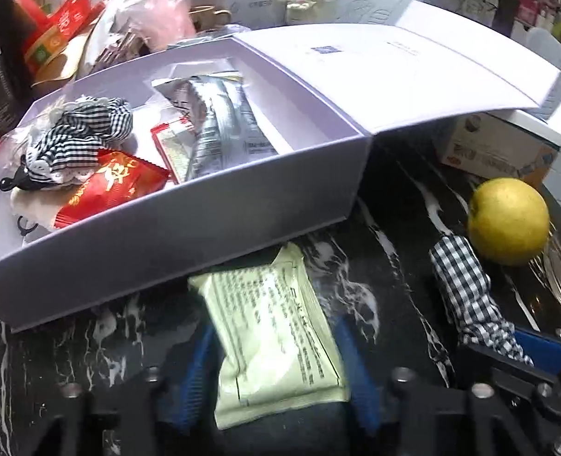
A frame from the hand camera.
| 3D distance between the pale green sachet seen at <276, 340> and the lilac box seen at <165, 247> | 6.2 centimeters |
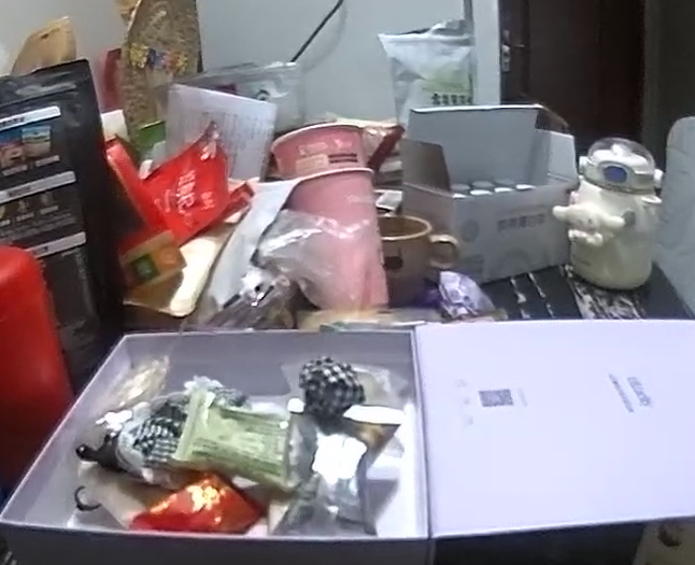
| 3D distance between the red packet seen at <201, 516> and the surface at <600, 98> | 391.9 centimeters |
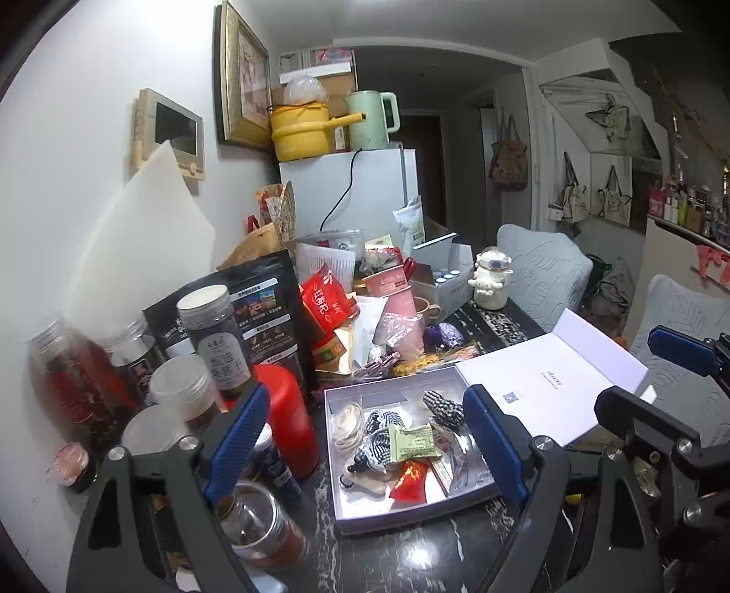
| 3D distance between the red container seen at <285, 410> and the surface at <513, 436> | 26.9 centimeters |
